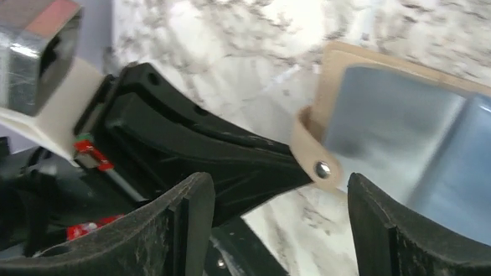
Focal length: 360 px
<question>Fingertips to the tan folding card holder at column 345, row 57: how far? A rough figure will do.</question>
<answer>3 inches.</answer>
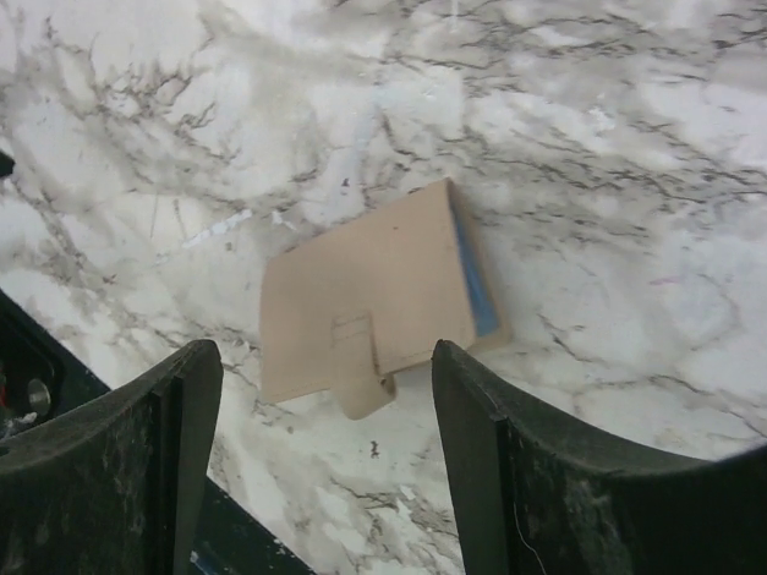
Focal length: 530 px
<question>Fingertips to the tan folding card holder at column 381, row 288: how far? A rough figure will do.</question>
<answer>3 inches.</answer>
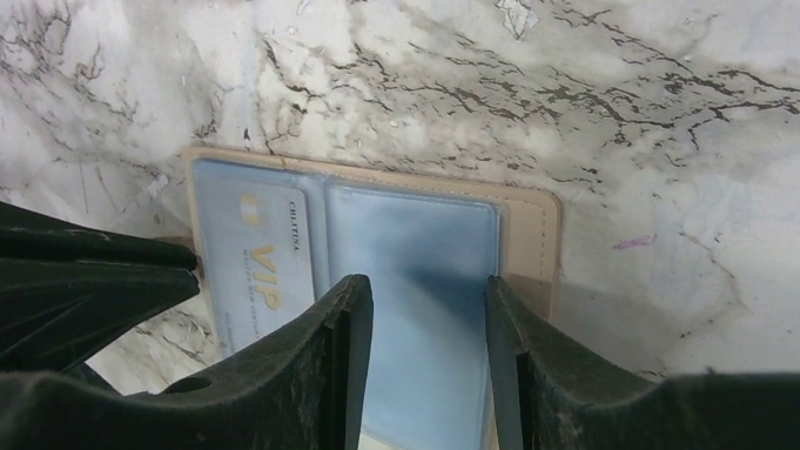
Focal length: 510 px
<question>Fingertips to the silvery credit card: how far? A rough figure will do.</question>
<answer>3 inches.</answer>
